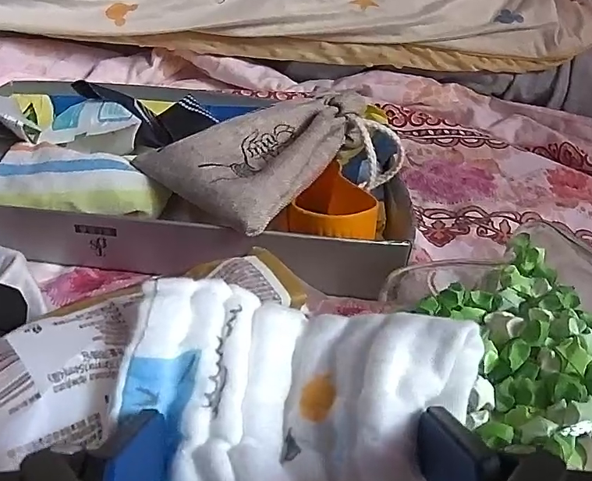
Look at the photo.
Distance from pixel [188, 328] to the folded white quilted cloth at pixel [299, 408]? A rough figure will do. 4 centimetres
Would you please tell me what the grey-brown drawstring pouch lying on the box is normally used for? It is normally used for storing or carrying small items.
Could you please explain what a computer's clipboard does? It temporarily holds copied or cut data so that it can be pasted elsewhere.
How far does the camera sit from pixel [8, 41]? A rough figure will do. 55 centimetres
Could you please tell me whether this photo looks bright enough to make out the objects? Yes, it's bright enough
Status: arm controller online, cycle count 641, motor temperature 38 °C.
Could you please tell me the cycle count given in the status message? 641 cycles
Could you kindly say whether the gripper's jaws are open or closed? Open, with the jaws apart
